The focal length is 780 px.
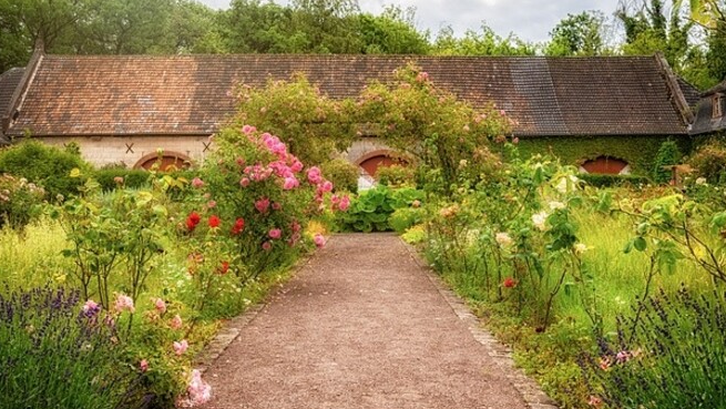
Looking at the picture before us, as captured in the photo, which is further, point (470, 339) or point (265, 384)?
point (470, 339)

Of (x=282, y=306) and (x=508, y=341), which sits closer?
(x=508, y=341)

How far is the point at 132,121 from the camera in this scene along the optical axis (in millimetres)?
28471

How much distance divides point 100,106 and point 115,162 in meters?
2.33

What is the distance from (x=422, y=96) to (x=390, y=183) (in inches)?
321

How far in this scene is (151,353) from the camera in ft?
15.8

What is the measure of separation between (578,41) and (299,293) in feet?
160

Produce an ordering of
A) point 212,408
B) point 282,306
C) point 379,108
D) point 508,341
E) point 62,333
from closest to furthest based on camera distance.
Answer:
point 62,333, point 212,408, point 508,341, point 282,306, point 379,108

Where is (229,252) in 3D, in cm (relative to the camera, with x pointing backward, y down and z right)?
(-916, 56, -156)

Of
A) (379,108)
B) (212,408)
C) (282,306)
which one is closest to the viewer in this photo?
(212,408)

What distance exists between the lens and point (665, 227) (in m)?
4.88

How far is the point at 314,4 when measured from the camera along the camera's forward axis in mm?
47617

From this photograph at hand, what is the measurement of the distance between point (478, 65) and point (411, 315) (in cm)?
2387

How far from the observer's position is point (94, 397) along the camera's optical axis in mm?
3981

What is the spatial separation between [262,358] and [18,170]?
541 inches

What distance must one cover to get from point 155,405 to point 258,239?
5174 millimetres

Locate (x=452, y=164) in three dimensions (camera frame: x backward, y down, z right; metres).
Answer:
(-15.87, -0.81, 1.82)

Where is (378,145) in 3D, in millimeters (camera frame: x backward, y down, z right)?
(-28461, -2139, 565)

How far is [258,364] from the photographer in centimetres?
617

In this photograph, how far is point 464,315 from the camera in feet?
26.9

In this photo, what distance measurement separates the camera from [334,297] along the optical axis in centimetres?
942

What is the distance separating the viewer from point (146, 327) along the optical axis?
4976 mm

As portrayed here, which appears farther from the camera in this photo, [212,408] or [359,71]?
[359,71]
